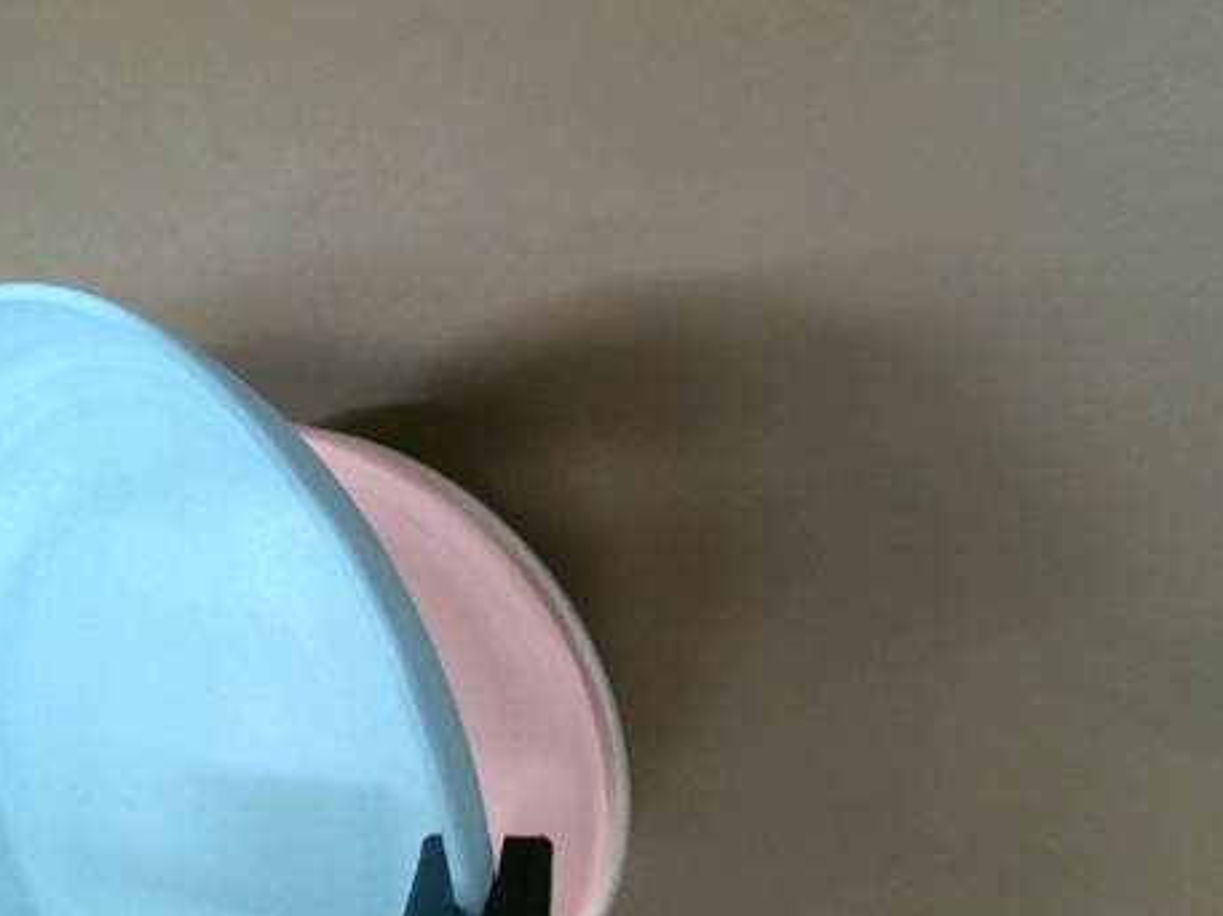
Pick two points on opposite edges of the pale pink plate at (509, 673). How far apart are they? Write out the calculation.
Physical span: about 12.6 cm
Edge pixels: (408, 459), (615, 894)
Span in the image = sqrt((615 - 408)^2 + (894 - 459)^2) = 482 px
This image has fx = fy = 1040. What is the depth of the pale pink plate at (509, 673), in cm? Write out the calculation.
Depth = focal length * physical span / span in the image = 1040 * 12.6 / 482 = 27.2 cm
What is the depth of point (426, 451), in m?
0.302
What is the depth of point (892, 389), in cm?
25.3
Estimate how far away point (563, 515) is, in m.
0.290
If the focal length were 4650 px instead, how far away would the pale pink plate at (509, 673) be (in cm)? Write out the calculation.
Depth = focal length * physical span / span in the image = 4650 * 12.6 / 482 = 121.6 cm
